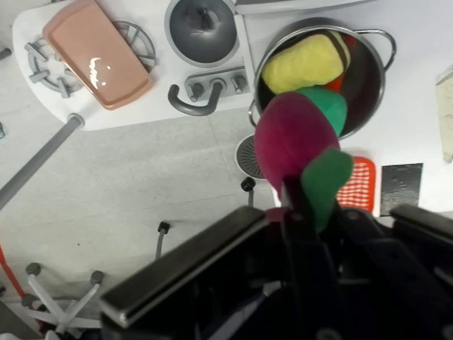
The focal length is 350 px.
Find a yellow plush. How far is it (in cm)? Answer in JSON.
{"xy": [313, 62], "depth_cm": 31.4}
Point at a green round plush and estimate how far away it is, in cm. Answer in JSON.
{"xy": [330, 101], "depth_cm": 33.0}
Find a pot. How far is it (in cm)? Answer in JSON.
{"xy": [362, 88], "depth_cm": 34.3}
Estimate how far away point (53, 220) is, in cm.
176.9
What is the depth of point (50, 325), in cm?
224.5
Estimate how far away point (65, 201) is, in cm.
168.3
